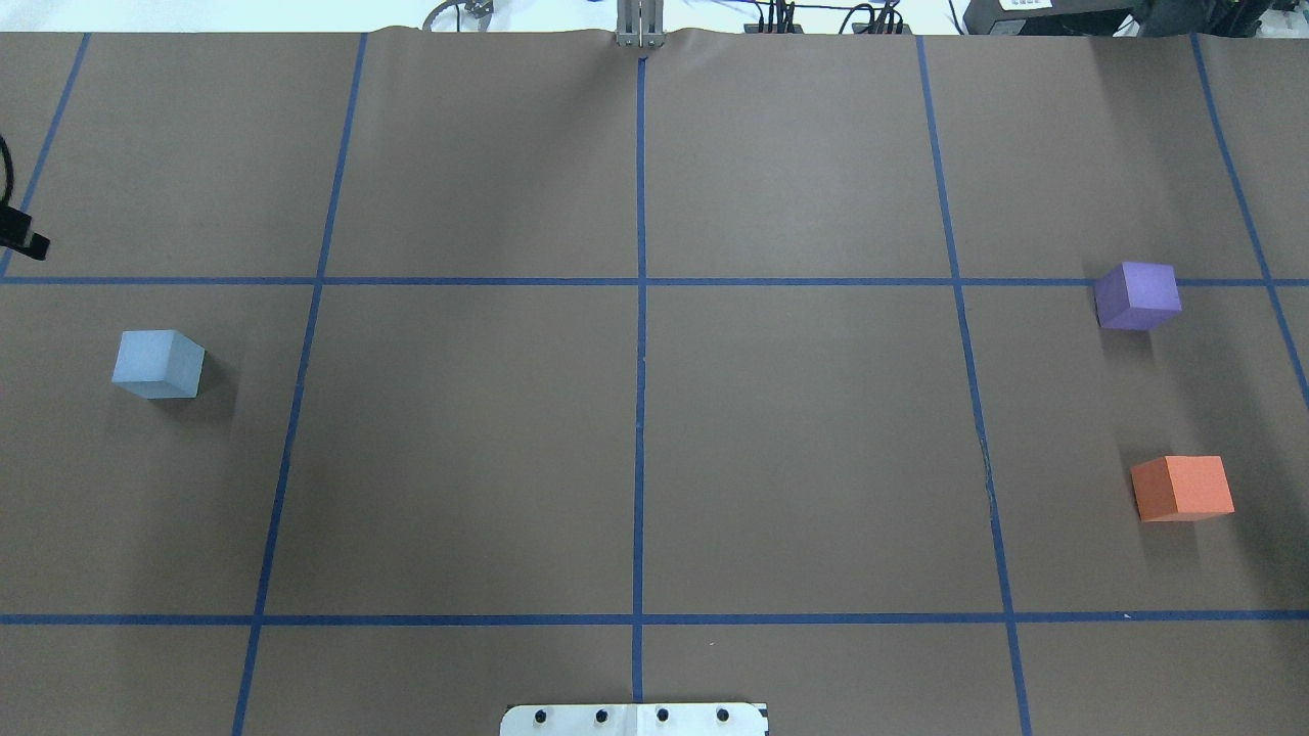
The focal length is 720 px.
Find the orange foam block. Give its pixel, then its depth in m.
(1179, 488), 0.755 m
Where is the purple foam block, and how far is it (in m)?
(1129, 295), 0.836 m
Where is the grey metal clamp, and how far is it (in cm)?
(481, 10), 117.5 cm
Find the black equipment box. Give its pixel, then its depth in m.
(982, 17), 1.142 m
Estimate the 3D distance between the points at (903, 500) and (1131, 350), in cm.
35.2
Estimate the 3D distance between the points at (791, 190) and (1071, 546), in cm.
53.9
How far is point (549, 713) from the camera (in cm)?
71.3
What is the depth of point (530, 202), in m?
0.939
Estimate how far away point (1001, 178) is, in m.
0.961
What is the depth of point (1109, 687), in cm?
74.0
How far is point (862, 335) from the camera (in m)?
0.879
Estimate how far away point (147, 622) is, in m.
0.749
